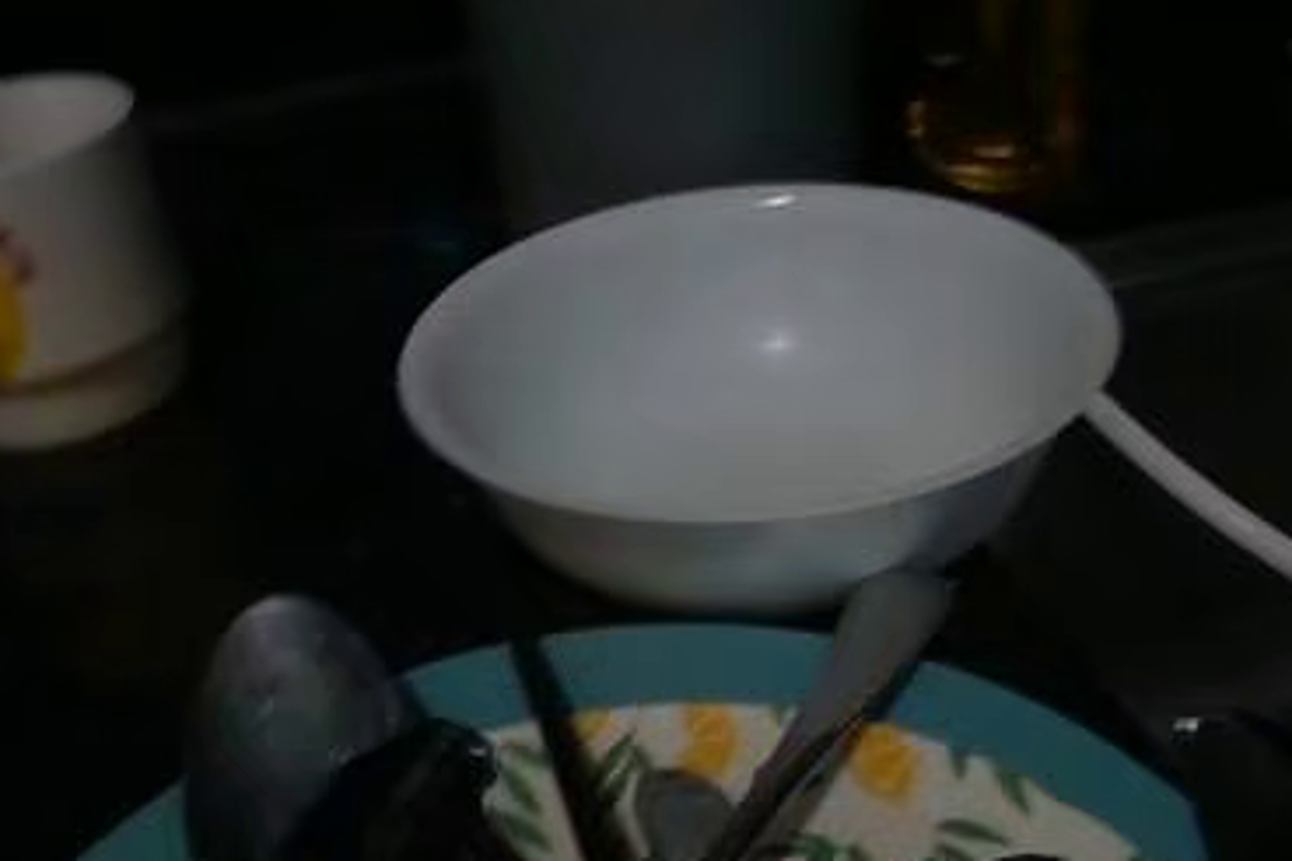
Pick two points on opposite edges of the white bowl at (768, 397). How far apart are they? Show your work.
Actual span ≈ 14.8 cm
Endpoints: (400, 397), (1094, 397)
Span in pixels = 1094 - 400 = 694 px
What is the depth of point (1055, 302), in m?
0.33
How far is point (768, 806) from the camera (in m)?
0.25
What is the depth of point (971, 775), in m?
0.26
